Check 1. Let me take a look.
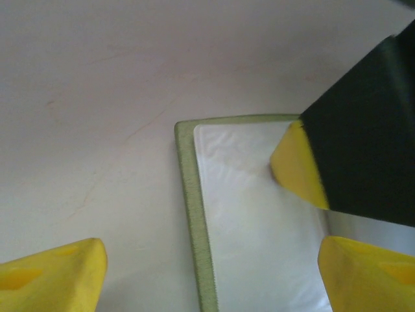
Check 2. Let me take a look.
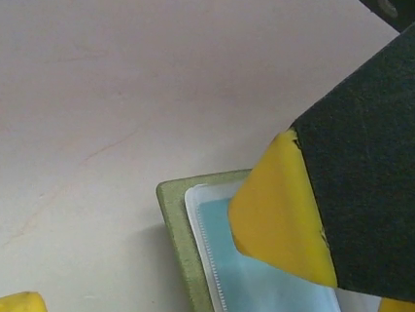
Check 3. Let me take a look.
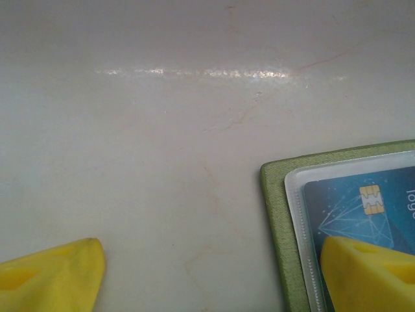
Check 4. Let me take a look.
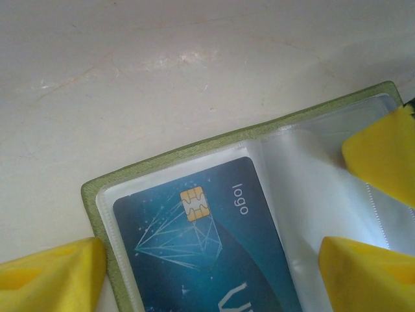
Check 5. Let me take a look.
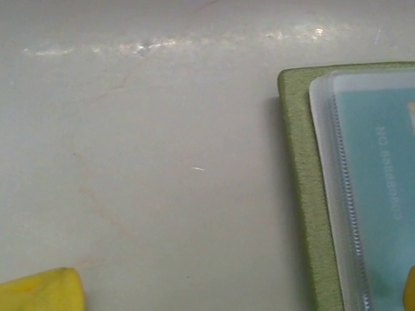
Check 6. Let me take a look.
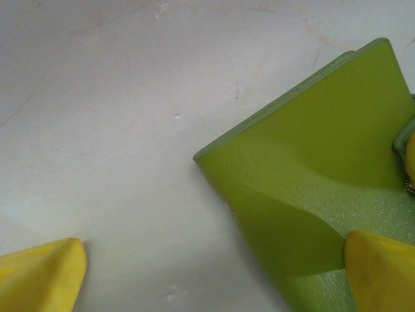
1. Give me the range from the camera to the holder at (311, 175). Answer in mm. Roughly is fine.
85 mm
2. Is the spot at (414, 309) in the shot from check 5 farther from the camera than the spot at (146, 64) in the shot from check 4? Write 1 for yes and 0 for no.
0
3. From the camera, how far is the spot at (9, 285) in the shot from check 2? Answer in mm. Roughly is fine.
140 mm
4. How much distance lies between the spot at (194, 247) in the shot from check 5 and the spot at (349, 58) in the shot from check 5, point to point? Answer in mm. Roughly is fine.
84 mm
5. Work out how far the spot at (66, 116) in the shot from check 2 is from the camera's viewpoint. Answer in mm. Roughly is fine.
168 mm
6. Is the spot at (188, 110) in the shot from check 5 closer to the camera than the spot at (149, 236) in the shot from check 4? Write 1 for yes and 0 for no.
0
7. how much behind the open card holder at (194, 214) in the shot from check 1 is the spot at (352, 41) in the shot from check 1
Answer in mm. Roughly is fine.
37 mm
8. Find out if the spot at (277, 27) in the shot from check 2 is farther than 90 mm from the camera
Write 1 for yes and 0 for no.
1
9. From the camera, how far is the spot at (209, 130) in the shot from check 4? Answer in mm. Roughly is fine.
111 mm
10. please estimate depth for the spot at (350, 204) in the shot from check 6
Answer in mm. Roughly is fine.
88 mm
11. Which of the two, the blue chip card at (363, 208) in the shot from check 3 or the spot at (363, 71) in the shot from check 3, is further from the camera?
The spot at (363, 71) in the shot from check 3
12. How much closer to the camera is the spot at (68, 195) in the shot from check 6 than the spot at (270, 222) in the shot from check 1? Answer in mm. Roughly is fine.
43 mm
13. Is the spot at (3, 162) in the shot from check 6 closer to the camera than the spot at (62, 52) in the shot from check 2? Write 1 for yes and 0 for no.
1
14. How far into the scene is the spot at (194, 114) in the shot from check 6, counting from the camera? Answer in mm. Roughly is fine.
97 mm
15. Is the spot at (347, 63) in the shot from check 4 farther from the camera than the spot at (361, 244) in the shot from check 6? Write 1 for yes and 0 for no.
1
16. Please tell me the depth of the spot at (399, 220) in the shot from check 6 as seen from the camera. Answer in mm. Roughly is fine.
91 mm
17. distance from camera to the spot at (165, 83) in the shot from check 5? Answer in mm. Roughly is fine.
117 mm
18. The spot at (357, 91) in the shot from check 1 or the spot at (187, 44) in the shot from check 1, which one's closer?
The spot at (357, 91) in the shot from check 1
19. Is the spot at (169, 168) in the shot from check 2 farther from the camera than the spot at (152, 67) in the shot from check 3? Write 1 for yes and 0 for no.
1
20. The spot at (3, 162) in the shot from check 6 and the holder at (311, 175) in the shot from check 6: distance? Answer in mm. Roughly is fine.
110 mm
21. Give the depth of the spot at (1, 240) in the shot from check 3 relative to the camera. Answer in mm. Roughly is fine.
95 mm
